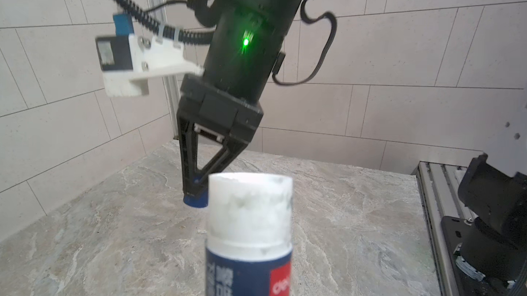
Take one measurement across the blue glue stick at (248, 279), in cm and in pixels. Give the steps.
True span ≈ 2.4 cm
Edges: (205, 279), (290, 280)
Span in the image = √((290 - 205)² + (280 - 279)²) = 85 px
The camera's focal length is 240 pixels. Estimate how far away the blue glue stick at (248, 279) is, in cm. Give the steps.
Distance from the camera = focal length · true span / span in the image = 240 · 2.4 / 85 = 6.8 cm
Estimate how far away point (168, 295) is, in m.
0.352
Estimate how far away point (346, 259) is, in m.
0.380
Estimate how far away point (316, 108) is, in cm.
65.1
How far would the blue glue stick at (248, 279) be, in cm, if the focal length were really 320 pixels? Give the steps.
Distance from the camera = focal length · true span / span in the image = 320 · 2.4 / 85 = 9.0 cm
